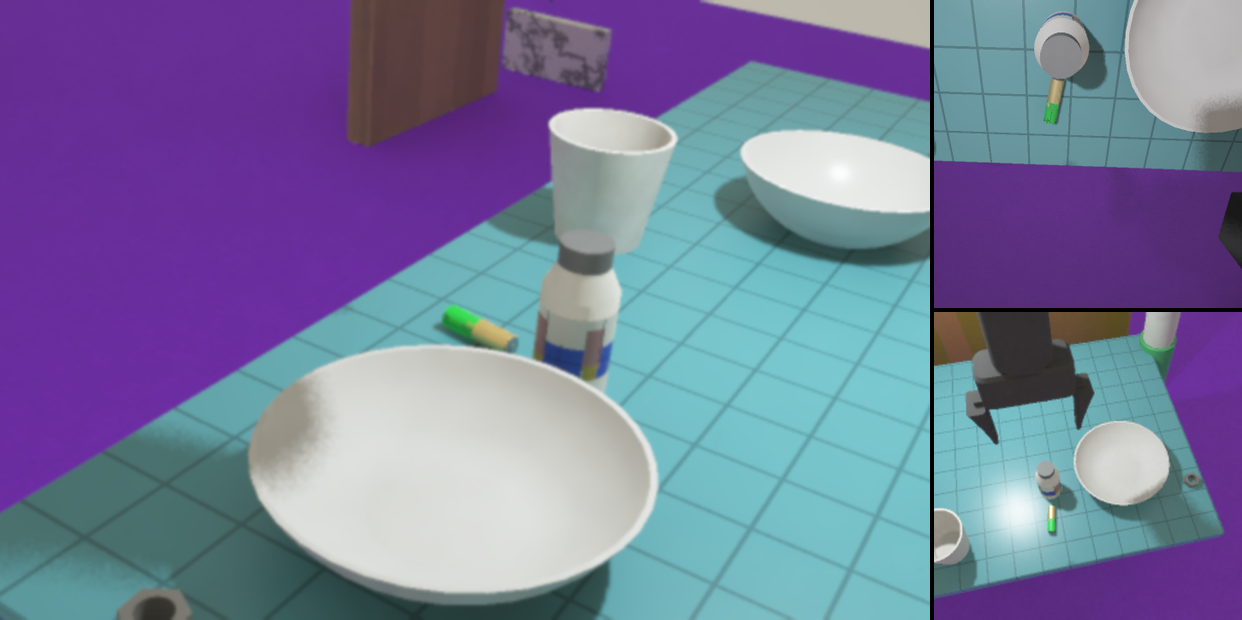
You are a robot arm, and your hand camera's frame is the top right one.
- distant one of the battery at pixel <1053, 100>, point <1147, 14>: The battery at pixel <1053, 100>.
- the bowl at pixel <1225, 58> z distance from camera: 29.6cm.
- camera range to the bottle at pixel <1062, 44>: 19.5cm.
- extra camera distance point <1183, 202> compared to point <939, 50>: 117.2cm.
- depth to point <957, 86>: 29.4cm.
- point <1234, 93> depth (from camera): 30.5cm.
